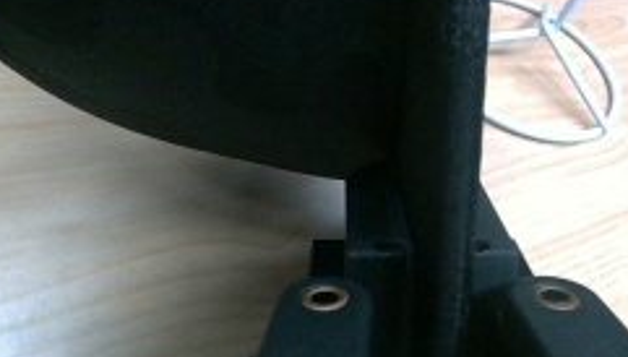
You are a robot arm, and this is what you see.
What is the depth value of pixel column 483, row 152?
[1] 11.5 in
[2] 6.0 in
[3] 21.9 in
1
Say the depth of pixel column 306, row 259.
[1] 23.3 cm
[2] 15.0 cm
1
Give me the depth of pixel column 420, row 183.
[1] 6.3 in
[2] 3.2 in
2
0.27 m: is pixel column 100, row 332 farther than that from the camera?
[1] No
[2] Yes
1
